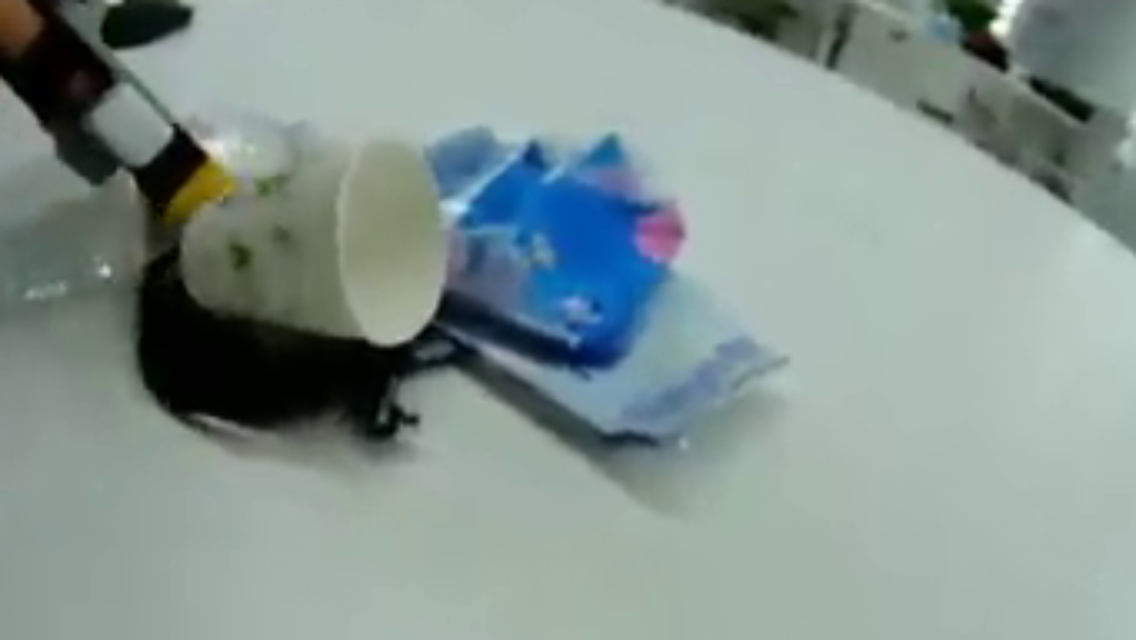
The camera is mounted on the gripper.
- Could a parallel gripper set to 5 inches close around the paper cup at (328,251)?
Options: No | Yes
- Yes
